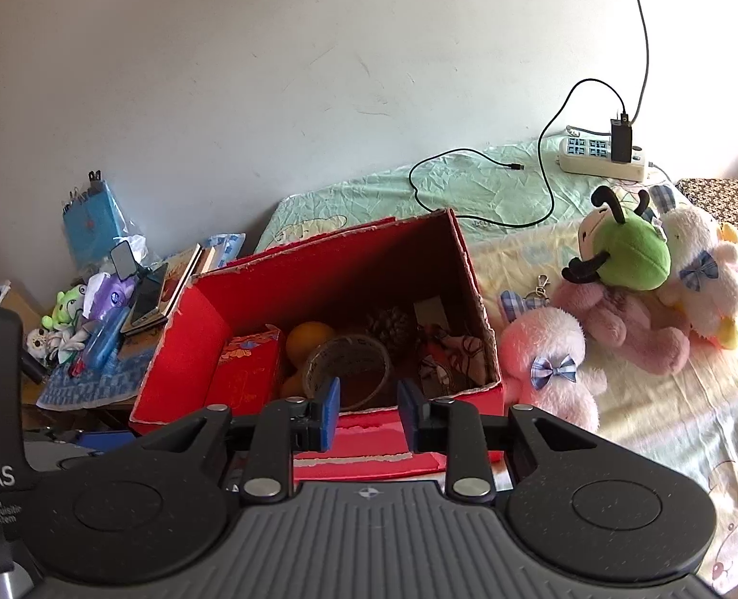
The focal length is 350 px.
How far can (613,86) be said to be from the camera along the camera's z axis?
1.711 ft

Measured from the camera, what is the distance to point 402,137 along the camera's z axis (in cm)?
66.5

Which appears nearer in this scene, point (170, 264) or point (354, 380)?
point (354, 380)

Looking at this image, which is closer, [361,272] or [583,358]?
[583,358]

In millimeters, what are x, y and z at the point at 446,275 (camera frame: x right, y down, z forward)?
(80, -25, 364)

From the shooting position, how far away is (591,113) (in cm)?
57.7

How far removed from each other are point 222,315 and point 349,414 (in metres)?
0.273

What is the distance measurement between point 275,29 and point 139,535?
2.385ft

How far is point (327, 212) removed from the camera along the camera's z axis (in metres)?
0.654

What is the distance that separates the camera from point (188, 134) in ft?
2.138

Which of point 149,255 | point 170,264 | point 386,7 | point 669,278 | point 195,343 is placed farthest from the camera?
point 149,255

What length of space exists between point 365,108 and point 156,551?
716mm

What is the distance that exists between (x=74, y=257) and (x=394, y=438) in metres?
1.055

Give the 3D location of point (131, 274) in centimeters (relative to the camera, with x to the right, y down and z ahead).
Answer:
(-55.7, -5.7, 70.6)

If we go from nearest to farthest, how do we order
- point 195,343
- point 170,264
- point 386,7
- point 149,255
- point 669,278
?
1. point 669,278
2. point 195,343
3. point 386,7
4. point 170,264
5. point 149,255

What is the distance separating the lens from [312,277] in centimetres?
36.9

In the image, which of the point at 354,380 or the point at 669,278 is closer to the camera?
the point at 669,278

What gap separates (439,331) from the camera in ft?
1.061

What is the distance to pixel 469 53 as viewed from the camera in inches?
20.92

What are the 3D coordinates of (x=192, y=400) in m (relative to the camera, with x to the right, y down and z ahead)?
(-0.182, 0.105, 0.330)

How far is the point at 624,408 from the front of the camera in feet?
0.827

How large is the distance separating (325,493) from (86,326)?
887 millimetres

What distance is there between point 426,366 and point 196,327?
24.9 cm
